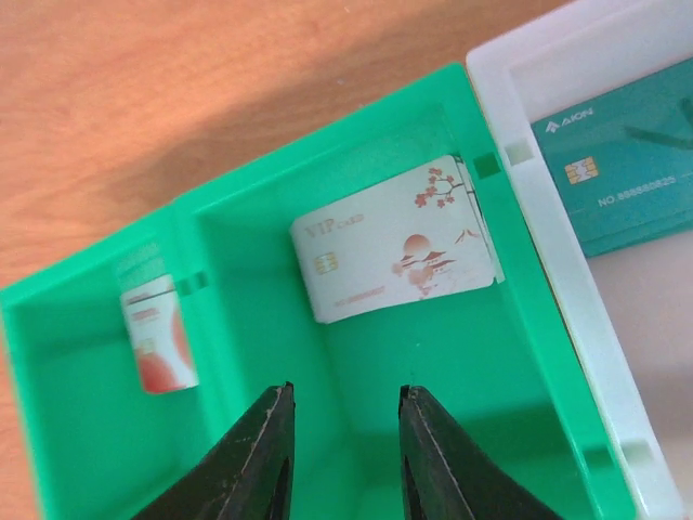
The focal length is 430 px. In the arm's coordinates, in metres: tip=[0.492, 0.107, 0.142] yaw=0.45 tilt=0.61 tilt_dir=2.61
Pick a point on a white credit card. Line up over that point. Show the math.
White credit card: at (405, 241)
Going straight down, the gripper lands at: (437, 337)
Offset right in the picture ≈ -0.012 m
Offset up in the picture ≈ 0.046 m
Picture right, in the arm's axes = (cos(yaw), sin(yaw)) = (cos(0.45), sin(0.45)) = (0.900, 0.435)
Picture up, in the arm's axes = (-sin(yaw), cos(yaw)) = (-0.435, 0.900)
Move = offset right * picture right + offset up * picture up = -0.012 * (0.900, 0.435) + 0.046 * (-0.435, 0.900) = (-0.031, 0.036) m
Target = tip + move = (0.492, 0.107) + (-0.031, 0.036) = (0.461, 0.143) m
Length of the move = sqrt((-0.031)^2 + 0.036^2) = 0.048 m
Lined up to begin with (within 0.02 m)? 0.048 >= 0.02, so no
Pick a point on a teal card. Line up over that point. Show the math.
Teal card: at (617, 151)
Going straight down, the gripper lands at: (437, 337)
Offset right in the picture ≈ 0.075 m
Offset up in the picture ≈ 0.079 m
Picture right, in the arm's axes = (cos(yaw), sin(yaw)) = (cos(0.45), sin(0.45)) = (0.900, 0.435)
Picture up, in the arm's axes = (-sin(yaw), cos(yaw)) = (-0.435, 0.900)
Move = offset right * picture right + offset up * picture up = 0.075 * (0.900, 0.435) + 0.079 * (-0.435, 0.900) = (0.033, 0.104) m
Target = tip + move = (0.492, 0.107) + (0.033, 0.104) = (0.525, 0.211) m
Length of the move = sqrt(0.033^2 + 0.104^2) = 0.109 m
Lined up to begin with (within 0.02 m)? 0.109 >= 0.02, so no
